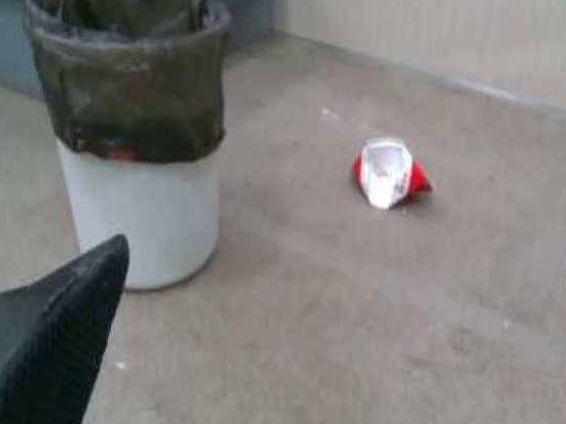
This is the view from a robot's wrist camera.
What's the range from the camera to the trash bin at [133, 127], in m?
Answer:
About 0.528 metres.
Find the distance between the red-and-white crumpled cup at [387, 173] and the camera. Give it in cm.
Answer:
About 86.5 centimetres.
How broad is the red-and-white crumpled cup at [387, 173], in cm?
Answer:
About 10.3 centimetres.
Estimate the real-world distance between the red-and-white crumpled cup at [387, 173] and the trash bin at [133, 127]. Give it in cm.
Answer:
About 46.7 centimetres.
